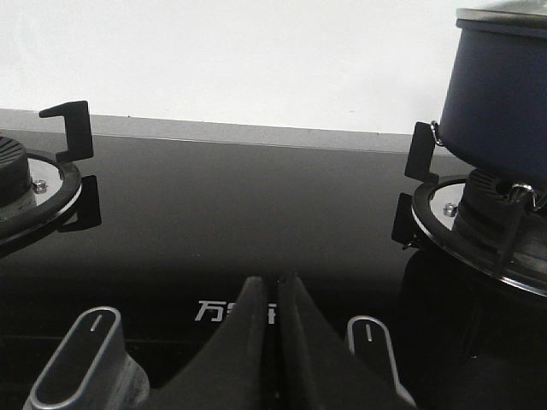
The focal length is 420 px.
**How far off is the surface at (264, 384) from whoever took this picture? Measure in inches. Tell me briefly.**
From the lens, the surface at (264, 384) is about 7.0 inches away.

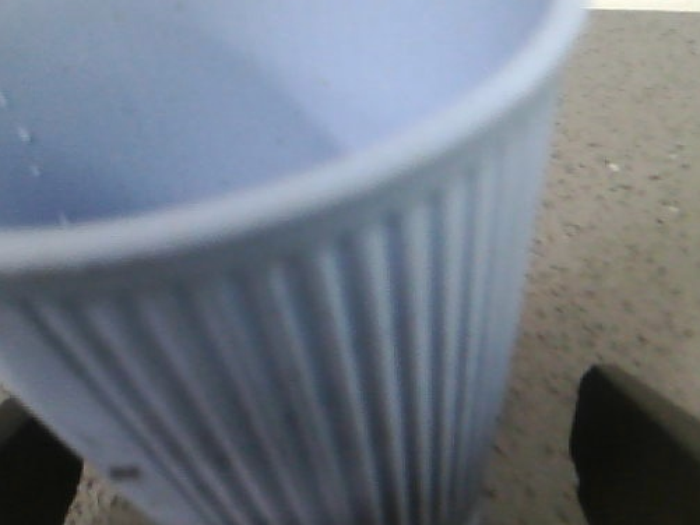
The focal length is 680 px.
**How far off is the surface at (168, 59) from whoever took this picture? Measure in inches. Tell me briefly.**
From the lens, the surface at (168, 59) is about 4.4 inches away.

